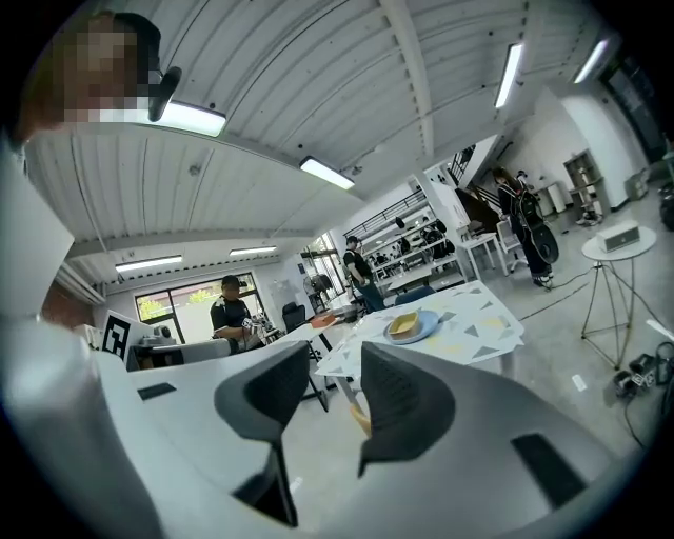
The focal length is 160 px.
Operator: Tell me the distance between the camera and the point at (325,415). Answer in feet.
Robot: Around 3.8 ft.
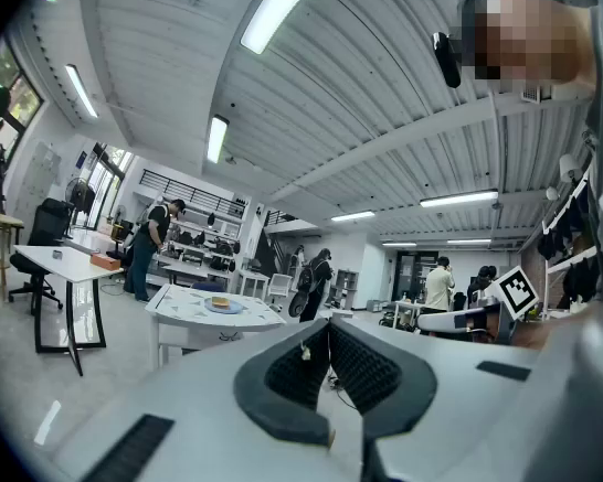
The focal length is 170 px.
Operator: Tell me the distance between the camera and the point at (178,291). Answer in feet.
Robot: Around 3.4 ft.
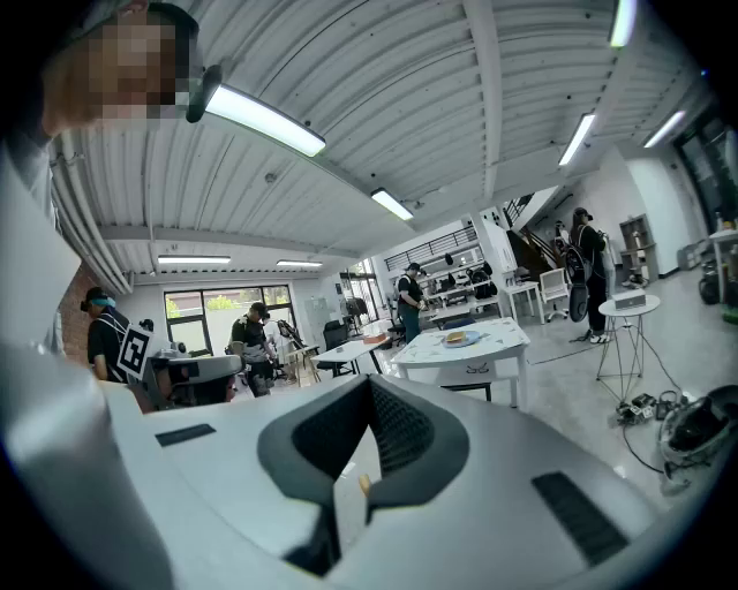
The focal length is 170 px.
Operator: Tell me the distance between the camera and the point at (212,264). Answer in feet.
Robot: Around 10.5 ft.
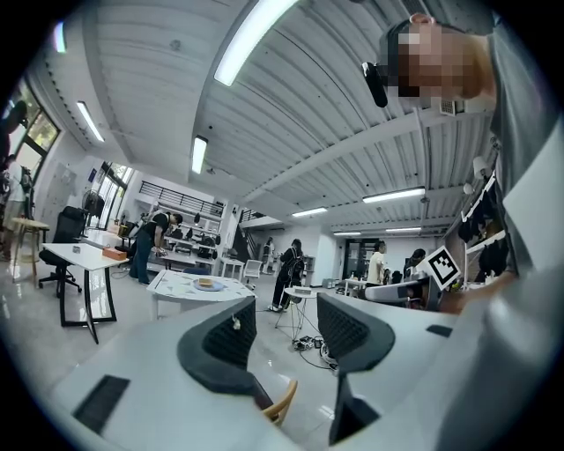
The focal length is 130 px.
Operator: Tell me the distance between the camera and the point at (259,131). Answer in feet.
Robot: Around 5.8 ft.
